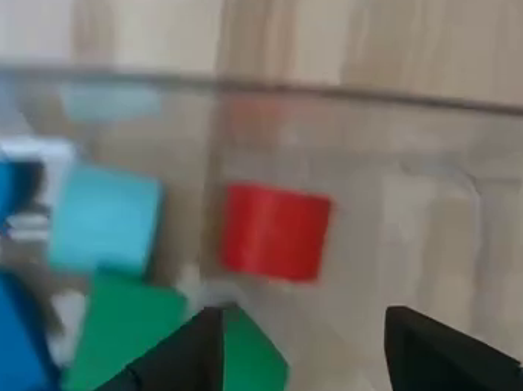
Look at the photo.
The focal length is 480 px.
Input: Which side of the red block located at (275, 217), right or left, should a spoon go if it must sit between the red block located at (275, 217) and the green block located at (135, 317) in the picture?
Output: left
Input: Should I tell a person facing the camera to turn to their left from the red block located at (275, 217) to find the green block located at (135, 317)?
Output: no
